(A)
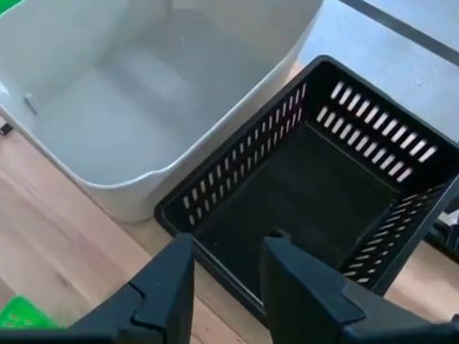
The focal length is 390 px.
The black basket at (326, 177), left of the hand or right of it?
Easy: right.
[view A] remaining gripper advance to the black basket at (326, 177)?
Estimated 153mm.
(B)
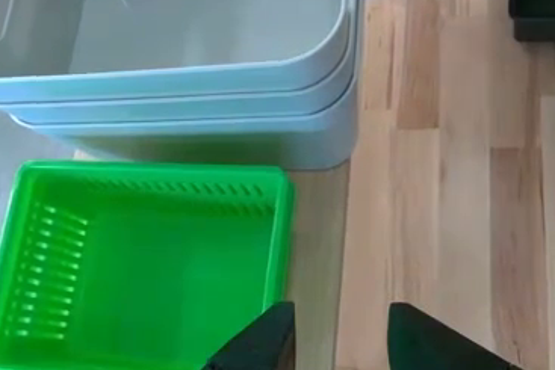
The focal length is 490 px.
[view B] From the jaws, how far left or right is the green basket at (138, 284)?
Estimate: 115mm left.
